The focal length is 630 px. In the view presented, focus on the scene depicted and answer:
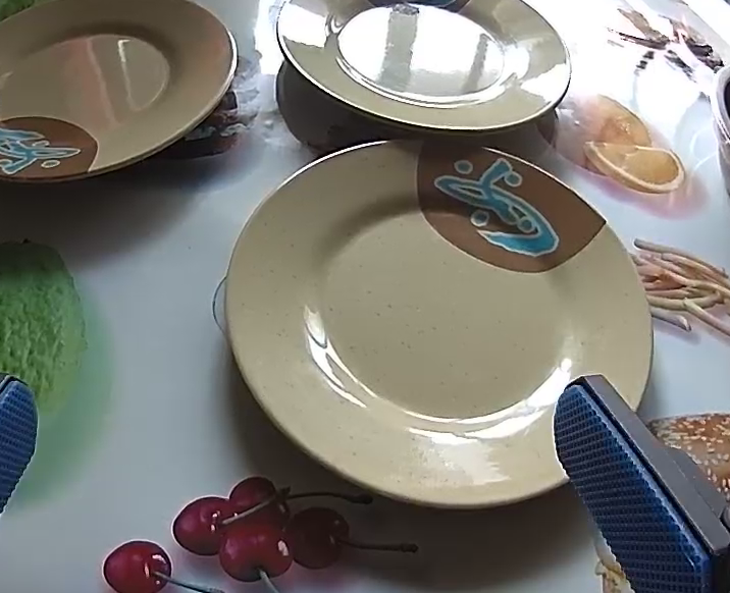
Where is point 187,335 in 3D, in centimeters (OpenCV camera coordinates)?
(-5.9, 1.4, 20.5)

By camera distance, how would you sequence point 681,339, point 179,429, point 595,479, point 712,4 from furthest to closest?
point 712,4, point 681,339, point 179,429, point 595,479

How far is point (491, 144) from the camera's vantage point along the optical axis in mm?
273

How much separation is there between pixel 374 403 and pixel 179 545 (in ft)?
0.24

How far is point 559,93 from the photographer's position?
275mm

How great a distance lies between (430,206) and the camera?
0.24m

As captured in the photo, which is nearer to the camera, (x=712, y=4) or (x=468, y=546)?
(x=468, y=546)

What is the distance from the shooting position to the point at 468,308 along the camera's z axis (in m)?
0.22

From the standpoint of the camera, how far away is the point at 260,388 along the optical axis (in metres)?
0.18

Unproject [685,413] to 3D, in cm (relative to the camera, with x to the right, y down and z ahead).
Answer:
(11.8, 4.6, 20.6)

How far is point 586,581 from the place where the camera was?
17.0cm

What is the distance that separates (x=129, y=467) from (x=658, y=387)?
0.18 metres

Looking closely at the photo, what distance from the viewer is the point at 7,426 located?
0.307ft

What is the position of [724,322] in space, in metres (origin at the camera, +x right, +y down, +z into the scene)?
(0.150, 0.016, 0.231)

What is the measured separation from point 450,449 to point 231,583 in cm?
7.5

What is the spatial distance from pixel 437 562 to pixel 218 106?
21.3 cm

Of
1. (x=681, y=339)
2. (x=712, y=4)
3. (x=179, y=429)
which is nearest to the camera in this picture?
(x=179, y=429)

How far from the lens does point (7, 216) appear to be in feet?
0.73

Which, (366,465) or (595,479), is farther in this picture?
(366,465)

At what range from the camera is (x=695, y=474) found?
82 mm

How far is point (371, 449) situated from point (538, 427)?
5.5cm

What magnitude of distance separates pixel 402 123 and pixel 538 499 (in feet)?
0.51
